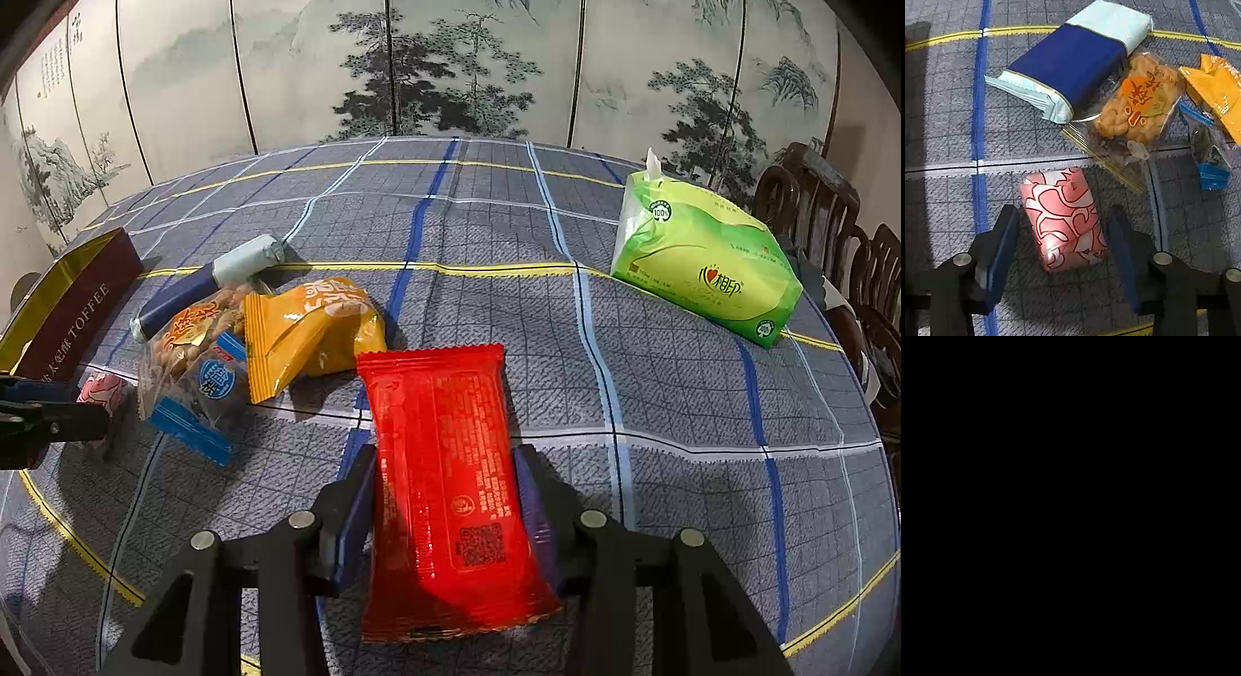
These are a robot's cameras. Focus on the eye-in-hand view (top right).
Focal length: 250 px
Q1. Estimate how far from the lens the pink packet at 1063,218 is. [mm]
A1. ~111 mm

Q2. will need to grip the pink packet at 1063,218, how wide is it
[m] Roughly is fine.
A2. ~0.03 m

